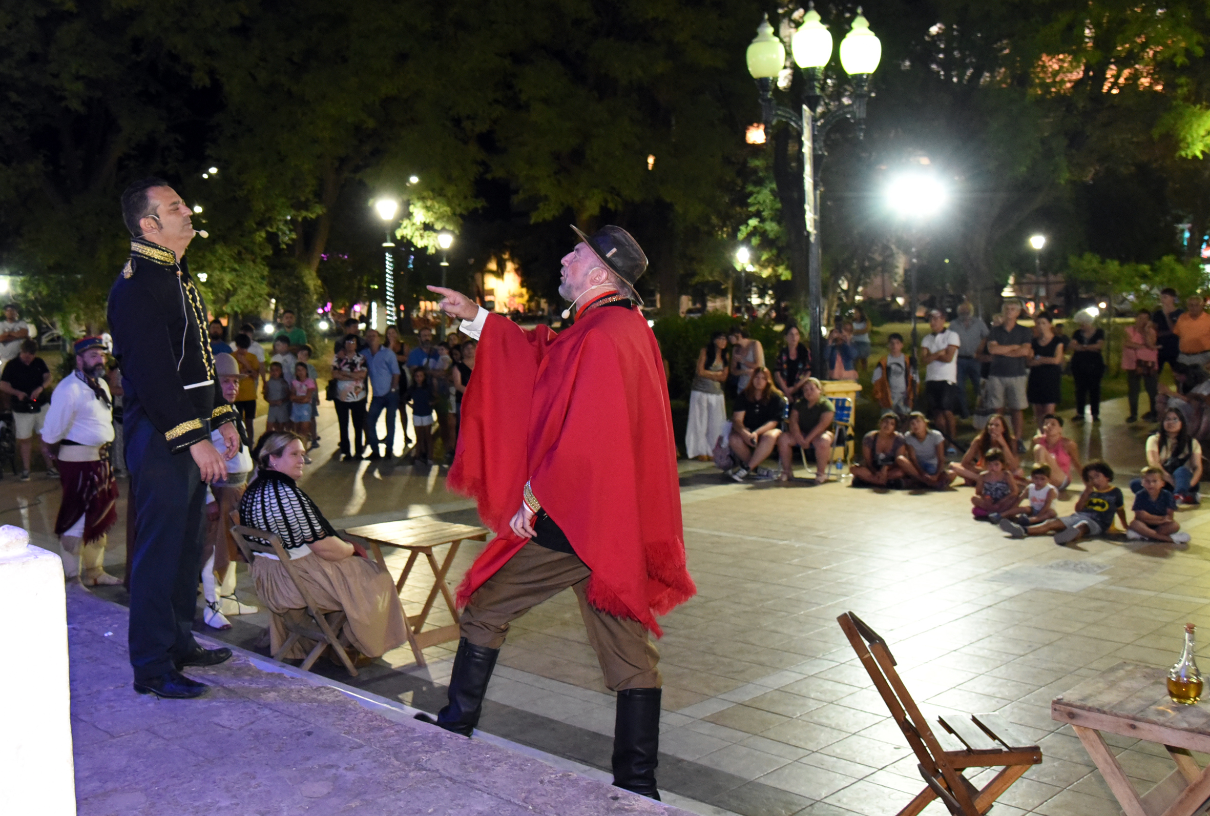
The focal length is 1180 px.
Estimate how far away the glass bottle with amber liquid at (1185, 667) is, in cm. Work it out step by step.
Edge pixels: (1188, 623), (1187, 704)
Actual size: about 26.8 cm
Size in the image = sqrt((1188 - 1187)^2 + (704 - 623)^2) = 81 px
Distance from the camera = focal length * actual size / size in the image = 1180 * 26.8 / 81 = 390.4 cm
